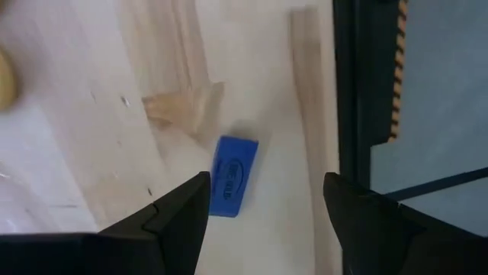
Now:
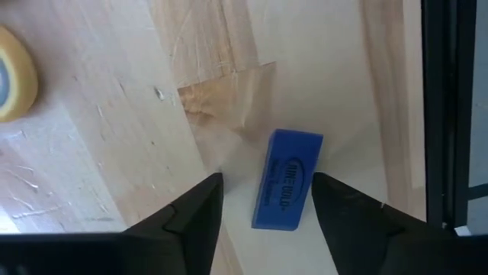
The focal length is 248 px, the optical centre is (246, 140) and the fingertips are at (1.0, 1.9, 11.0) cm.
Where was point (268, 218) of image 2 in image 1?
[214, 207]
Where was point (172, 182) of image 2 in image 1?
[134, 175]
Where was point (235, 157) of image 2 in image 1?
[189, 156]
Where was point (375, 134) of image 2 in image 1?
[300, 141]
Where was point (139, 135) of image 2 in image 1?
[106, 135]
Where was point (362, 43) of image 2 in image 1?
[291, 74]
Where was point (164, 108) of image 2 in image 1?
[129, 113]
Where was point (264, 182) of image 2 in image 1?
[212, 177]
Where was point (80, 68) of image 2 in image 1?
[55, 75]
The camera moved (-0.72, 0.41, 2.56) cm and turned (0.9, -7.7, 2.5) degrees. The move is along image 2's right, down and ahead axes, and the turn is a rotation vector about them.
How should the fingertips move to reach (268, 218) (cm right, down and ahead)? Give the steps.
Same point in image 1: (214, 207)
Lens distortion: small
Corrected for the turn = (214, 207) rotated by (-0.9, 7.7, -2.5) degrees = (250, 211)
Parallax in x = 250 - 268 = -18 px
Pixels from centre = 250 - 246 = 4 px
Depth = (focal length · move right - pixels from centre · move ahead) / parallax = (248 · (-0.72) - 4 · 2.56) / (-18) = (-178.56 - 10.24) / (-18) = -188.8 / (-18) = 10.5 cm
Right of the camera = (x - centre x) · depth / focal length = (268 - 246) · 10.5 / 248 = 0.9 cm
Down from the camera = (y - centre y) · depth / focal length = (218 - 140) · 10.5 / 248 = 3.3 cm
From the fingertips = (right, down, depth) - fingertips = (0.9, 3.3, 10.5) - (1.0, 1.9, 11.0) = (-0.1, 1.4, -0.5) cm
Between the fingers? maybe
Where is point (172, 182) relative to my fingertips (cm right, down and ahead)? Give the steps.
Same point in image 1: (134, 175)
Lens distortion: small
Corrected for the turn = (134, 175) rotated by (-0.9, 7.7, -2.5) degrees = (173, 181)
Parallax in x = 173 - 172 = 1 px, too small to triangulate
Estimated depth ≈ 10.8 cm
Right of the camera = (x - centre x) · depth / focal length = (172 - 246) · 10.8 / 248 = -3.2 cm
Down from the camera = (y - centre y) · depth / focal length = (182 - 140) · 10.8 / 248 = 1.8 cm
From the fingertips = (right, down, depth) - fingertips = (-3.2, 1.8, 10.8) - (1.0, 1.9, 11.0) = (-4.2, -0.1, -0.2) cm
Between the fingers? maybe
